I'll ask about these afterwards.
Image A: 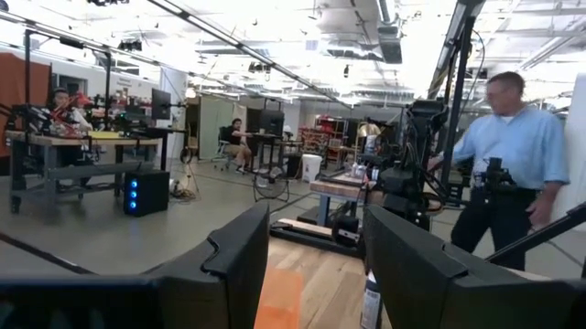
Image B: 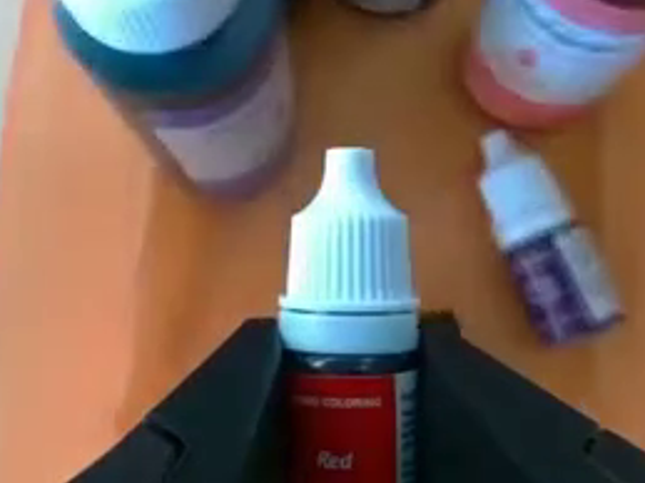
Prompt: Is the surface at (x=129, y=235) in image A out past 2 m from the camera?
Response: Yes.

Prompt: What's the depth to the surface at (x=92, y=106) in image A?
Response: Approx. 3.46 m.

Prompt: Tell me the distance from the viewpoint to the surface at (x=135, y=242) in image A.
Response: Approx. 2.57 m.

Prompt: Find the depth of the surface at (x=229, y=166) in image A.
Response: Approx. 5.67 m.

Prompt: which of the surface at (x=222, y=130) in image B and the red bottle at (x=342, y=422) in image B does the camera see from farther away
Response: The surface at (x=222, y=130) in image B.

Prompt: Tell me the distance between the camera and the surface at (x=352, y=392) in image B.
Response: Approx. 0.09 m.

